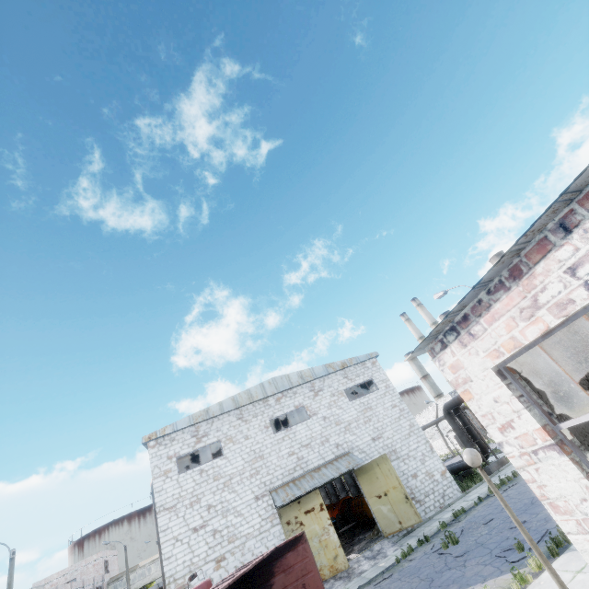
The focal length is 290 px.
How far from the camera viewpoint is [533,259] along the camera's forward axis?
9.77 feet

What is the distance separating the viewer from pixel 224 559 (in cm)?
1630

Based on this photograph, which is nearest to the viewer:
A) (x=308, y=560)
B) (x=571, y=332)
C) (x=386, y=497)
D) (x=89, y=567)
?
(x=571, y=332)

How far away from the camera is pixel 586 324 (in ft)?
16.8

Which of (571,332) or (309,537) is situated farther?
(309,537)

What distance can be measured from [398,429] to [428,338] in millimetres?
21396

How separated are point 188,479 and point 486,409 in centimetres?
1984

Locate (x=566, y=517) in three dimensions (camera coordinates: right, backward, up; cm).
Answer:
(300, -325, -246)

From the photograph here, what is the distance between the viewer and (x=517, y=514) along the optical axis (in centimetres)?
1238

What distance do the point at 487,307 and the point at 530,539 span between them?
14.6ft

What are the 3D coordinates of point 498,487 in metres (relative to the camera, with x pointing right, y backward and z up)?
(11.86, -17.14, -11.22)

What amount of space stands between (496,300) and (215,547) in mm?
20459

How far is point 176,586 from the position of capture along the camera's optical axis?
50.4 feet

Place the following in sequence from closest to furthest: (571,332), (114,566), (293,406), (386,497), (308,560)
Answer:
(571,332)
(308,560)
(386,497)
(293,406)
(114,566)

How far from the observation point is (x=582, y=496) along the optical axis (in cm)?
306

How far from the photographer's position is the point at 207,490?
1816 cm

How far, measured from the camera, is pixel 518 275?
3137mm

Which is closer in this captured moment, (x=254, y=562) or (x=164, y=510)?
(x=254, y=562)

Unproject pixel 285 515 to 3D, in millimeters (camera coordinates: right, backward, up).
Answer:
(-529, -17812, -13387)

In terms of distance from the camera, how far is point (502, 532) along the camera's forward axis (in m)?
11.6

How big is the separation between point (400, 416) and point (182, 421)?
53.3 ft

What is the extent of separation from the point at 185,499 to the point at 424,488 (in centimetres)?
1564

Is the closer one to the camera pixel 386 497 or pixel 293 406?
pixel 386 497
